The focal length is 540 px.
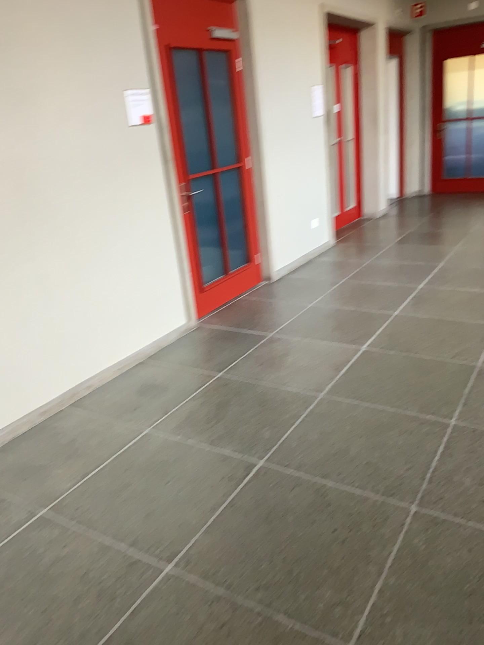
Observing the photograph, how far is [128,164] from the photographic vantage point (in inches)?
136

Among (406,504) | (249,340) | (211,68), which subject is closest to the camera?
(406,504)

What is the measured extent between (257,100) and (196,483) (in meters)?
3.47

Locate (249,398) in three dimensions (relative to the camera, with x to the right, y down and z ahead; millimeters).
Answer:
(38, 441, 3070)

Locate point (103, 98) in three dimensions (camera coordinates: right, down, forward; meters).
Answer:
(-0.83, -1.33, 3.22)

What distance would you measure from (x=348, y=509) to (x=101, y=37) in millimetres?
2902

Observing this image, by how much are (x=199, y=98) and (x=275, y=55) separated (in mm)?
1103

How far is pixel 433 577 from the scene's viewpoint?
1803 millimetres

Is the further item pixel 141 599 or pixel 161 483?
pixel 161 483

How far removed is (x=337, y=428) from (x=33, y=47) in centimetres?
250

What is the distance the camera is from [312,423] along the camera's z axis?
275 cm

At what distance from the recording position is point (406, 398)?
2895 millimetres

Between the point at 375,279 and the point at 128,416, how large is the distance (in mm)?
2729

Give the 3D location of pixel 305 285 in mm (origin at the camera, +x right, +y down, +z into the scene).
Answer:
(561, -325, 4875)

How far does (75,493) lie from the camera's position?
2391mm

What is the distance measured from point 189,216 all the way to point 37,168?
142cm

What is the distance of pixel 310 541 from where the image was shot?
2.00 metres

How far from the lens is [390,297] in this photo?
438 centimetres

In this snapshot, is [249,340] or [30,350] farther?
[249,340]

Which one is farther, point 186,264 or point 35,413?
point 186,264

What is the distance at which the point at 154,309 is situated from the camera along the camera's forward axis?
3.84 metres

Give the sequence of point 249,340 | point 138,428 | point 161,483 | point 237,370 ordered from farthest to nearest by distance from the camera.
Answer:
1. point 249,340
2. point 237,370
3. point 138,428
4. point 161,483

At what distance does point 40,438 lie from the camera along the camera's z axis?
285 cm
